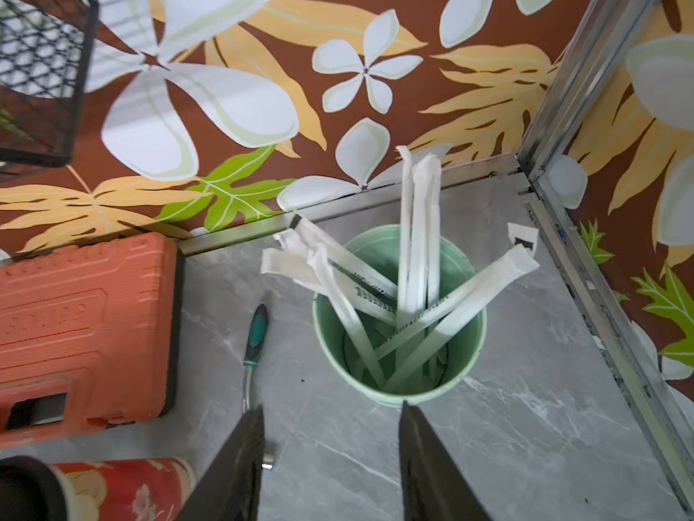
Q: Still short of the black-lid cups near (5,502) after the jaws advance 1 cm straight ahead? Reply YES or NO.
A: YES
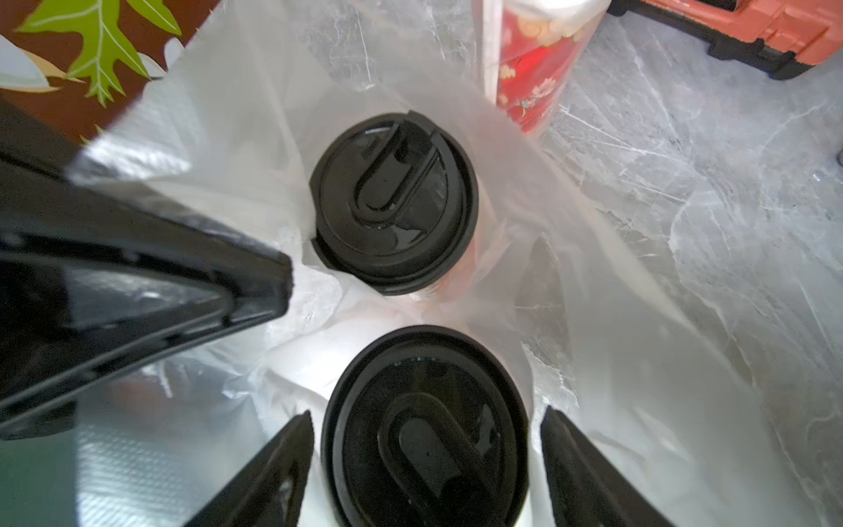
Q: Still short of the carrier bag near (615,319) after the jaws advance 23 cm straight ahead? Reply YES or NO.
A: NO
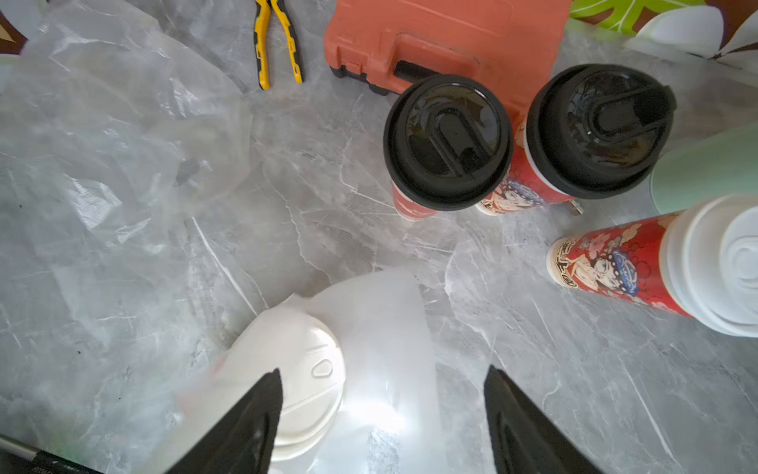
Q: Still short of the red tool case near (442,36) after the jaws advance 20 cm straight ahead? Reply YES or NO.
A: YES
